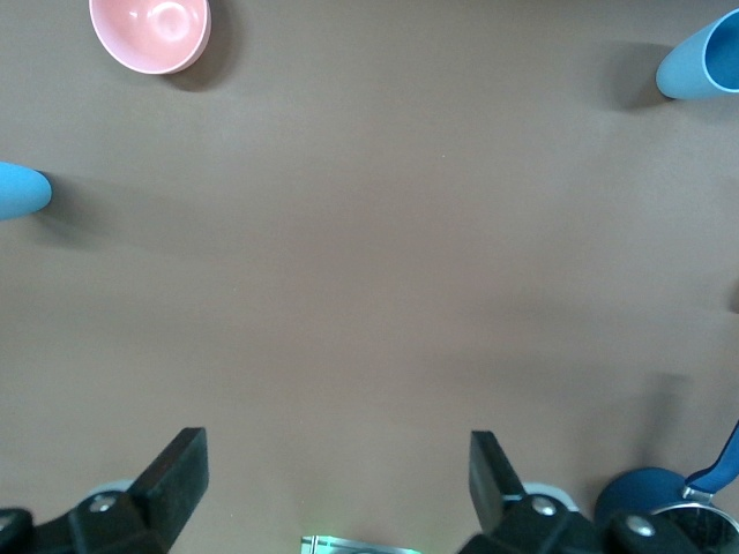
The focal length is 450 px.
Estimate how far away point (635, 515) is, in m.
0.099
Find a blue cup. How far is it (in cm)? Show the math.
Position in the image: (24, 187)
Edges: (25, 167), (25, 214)
Span in the image = 214 - 167 = 47 px
True span ≈ 6.1 cm
Distance = focal length * true span / span in the image = 450 * 6.1 / 47 = 58.4 cm
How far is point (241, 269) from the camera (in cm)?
62.2
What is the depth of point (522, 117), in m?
0.559
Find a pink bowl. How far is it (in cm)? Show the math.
Position in the image: (157, 37)
Edges: (98, 36), (208, 36)
Span in the image = 208 - 98 = 110 px
True span ≈ 12.7 cm
Distance = focal length * true span / span in the image = 450 * 12.7 / 110 = 52.0 cm
